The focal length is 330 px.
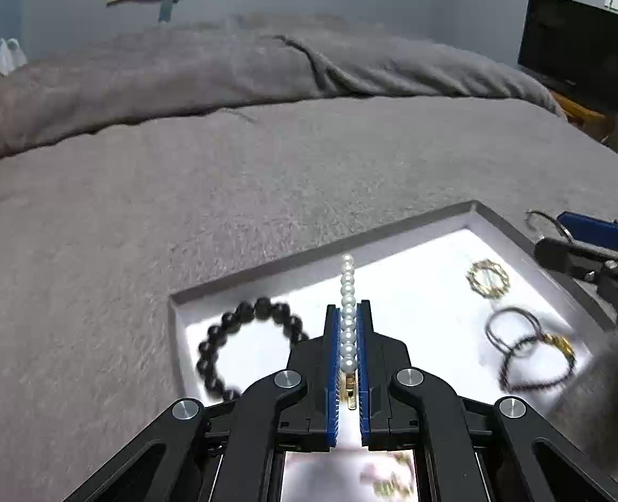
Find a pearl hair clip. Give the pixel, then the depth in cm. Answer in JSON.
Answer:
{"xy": [348, 308], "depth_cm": 12.4}

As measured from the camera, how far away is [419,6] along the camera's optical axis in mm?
1898

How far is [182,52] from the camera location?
2.051 feet

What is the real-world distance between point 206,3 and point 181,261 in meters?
2.055

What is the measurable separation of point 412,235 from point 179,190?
0.906 ft

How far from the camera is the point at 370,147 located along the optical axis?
1.493 ft

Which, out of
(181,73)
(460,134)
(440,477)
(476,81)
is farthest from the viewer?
(476,81)

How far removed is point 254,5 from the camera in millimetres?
1666

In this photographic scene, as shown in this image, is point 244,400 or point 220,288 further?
point 220,288

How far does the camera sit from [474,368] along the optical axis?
205 mm

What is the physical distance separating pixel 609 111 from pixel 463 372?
1.559m

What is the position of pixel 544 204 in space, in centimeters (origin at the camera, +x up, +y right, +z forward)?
(5.9, 30.7, 35.1)

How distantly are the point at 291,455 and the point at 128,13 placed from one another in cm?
226.0

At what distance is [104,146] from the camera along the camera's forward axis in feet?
1.575

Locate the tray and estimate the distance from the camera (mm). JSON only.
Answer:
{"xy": [506, 227], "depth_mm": 271}

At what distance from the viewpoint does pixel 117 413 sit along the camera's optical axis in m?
0.183

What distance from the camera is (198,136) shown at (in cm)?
49.6

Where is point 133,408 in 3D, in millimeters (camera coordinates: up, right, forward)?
(-109, -124, 189)

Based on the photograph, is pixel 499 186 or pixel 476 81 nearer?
pixel 499 186
